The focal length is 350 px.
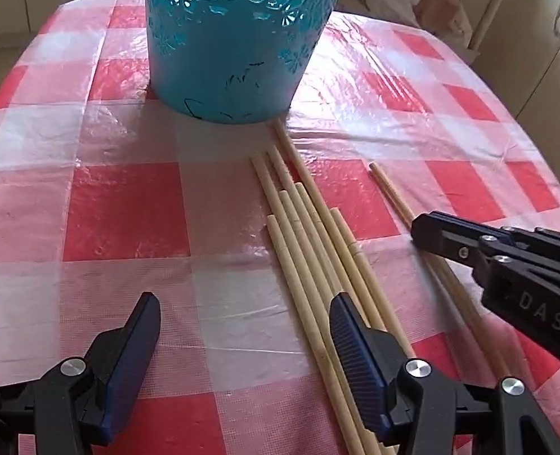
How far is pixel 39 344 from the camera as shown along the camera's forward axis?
0.332 ft

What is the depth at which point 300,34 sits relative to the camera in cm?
16.2

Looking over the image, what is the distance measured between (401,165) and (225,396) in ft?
0.575

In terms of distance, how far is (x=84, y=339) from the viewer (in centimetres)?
10.9

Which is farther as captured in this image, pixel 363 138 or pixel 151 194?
pixel 363 138

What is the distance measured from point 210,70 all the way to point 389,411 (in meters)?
0.169

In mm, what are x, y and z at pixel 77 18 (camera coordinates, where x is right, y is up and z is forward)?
(-184, 195, 240)

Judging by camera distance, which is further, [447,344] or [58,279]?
[447,344]

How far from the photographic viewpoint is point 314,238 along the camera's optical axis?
0.163 m

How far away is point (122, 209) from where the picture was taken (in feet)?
0.481

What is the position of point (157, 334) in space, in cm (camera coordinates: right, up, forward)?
(-4.4, -3.9, 11.6)

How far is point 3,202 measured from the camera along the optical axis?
12.8 centimetres

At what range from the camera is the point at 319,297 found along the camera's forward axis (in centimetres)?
14.6

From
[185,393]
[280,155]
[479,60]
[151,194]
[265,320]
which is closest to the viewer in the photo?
[185,393]

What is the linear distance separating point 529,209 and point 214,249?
9.98 inches

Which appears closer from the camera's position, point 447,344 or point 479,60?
point 447,344

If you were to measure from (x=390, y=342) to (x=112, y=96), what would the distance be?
0.666 feet

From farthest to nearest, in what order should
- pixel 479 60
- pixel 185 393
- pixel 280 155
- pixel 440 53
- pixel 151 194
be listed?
pixel 479 60
pixel 440 53
pixel 280 155
pixel 151 194
pixel 185 393

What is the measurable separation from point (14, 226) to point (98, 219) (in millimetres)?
42

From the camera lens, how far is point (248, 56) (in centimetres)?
16.1

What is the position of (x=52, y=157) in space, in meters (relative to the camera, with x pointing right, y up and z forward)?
(-0.119, 0.036, 0.151)

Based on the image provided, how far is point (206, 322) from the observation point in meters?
0.128

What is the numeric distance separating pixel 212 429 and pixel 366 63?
312 mm
